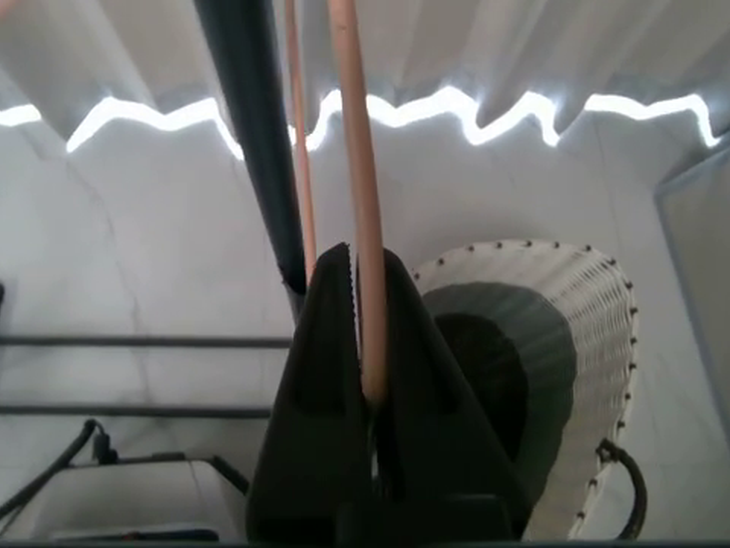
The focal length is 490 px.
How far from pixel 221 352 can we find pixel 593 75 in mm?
977

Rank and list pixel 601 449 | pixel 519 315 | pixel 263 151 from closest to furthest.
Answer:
1. pixel 263 151
2. pixel 601 449
3. pixel 519 315

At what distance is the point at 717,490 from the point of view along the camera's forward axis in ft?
3.314

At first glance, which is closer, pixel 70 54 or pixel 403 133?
pixel 70 54

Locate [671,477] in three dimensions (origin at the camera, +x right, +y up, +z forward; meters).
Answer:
(0.594, -0.397, 1.015)

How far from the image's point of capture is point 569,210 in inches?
46.84

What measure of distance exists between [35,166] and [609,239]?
135.6 cm

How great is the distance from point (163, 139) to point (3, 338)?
0.575 metres

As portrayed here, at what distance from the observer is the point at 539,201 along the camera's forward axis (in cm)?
119.0

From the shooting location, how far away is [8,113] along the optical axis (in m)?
1.109

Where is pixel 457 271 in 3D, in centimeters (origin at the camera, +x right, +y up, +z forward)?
(12.7, 0.3, 70.4)

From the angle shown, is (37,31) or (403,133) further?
(403,133)

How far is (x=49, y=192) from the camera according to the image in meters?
1.093

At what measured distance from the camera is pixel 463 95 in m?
1.174

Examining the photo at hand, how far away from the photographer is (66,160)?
1.114m

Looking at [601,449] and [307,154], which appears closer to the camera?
[601,449]

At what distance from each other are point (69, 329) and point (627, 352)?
1.040 meters

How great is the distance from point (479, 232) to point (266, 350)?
0.549 metres

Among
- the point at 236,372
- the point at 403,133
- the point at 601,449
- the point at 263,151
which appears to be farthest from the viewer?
the point at 403,133

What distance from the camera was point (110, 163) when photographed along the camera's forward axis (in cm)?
112.1

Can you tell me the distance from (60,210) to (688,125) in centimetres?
150.1

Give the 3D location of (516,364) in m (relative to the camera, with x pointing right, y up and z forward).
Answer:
(0.274, -0.166, 0.931)

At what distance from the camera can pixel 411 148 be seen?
3.937ft
